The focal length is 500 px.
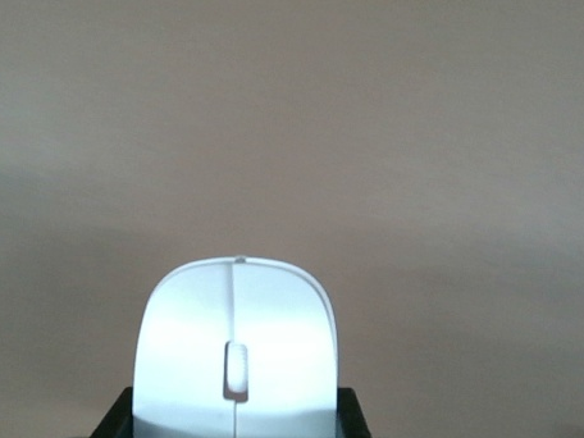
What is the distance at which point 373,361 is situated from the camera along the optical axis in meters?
0.310

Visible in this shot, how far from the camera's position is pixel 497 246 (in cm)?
31.1

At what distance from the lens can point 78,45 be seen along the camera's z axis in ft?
0.956

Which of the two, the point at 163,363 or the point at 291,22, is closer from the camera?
the point at 163,363

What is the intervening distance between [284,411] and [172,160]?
0.201 metres

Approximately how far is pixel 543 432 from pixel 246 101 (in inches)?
11.08

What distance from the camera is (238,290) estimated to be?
0.130 m

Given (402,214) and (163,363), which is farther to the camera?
(402,214)

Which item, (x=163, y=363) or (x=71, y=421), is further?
(x=71, y=421)

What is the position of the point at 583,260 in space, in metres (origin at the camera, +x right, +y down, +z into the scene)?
(0.181, 0.026, 0.315)

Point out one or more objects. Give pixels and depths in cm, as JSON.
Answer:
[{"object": "white mouse", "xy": [236, 352], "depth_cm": 12.9}]

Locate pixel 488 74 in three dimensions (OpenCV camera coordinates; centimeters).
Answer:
(11.7, -8.6, 30.6)

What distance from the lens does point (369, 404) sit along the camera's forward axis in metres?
0.312

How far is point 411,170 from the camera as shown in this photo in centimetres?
30.6

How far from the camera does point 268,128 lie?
30.0 centimetres

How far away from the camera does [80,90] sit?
293 mm

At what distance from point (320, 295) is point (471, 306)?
8.32 inches

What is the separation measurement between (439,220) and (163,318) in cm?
21.8
